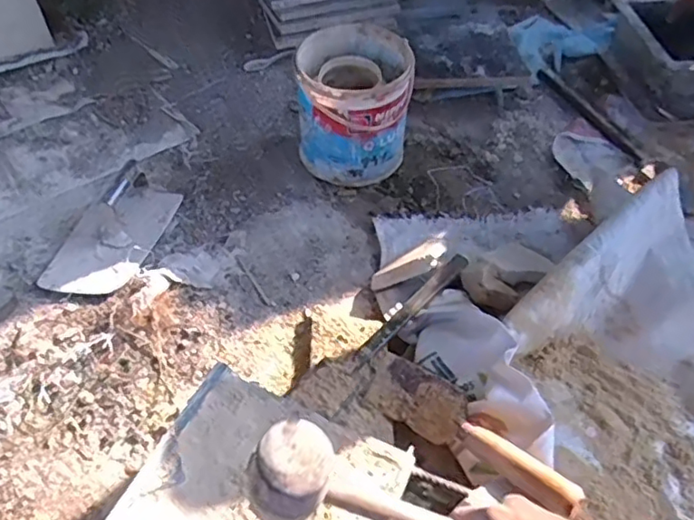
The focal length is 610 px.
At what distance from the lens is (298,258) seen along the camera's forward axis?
2.987 feet

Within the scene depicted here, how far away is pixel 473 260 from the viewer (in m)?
0.867

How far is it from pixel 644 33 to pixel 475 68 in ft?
0.977

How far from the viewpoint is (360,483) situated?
567 millimetres

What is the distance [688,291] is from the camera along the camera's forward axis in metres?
0.786

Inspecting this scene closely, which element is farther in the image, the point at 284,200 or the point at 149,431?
the point at 284,200

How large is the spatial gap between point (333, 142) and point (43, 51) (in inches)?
29.10

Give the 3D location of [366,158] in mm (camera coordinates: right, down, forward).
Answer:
(31, -159, 957)

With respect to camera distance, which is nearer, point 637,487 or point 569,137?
point 637,487

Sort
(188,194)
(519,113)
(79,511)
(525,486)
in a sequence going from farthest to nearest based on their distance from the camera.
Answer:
(519,113), (188,194), (79,511), (525,486)

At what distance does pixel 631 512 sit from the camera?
0.676 meters

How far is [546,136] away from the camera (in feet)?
3.587

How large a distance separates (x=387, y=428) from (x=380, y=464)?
14.6cm

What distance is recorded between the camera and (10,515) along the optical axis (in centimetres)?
67.5

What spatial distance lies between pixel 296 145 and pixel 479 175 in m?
0.319

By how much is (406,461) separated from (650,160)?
74.5 centimetres

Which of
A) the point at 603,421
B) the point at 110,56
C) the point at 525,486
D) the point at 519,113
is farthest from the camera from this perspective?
the point at 110,56

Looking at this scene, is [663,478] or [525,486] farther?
[663,478]

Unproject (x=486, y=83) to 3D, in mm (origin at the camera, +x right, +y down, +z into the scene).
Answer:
(253, -319, 1101)

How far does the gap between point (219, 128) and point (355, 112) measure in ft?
1.093

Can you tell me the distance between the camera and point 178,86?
1.182m

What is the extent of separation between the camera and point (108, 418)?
744 mm

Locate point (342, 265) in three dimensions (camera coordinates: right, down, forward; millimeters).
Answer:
(-6, 9, 903)
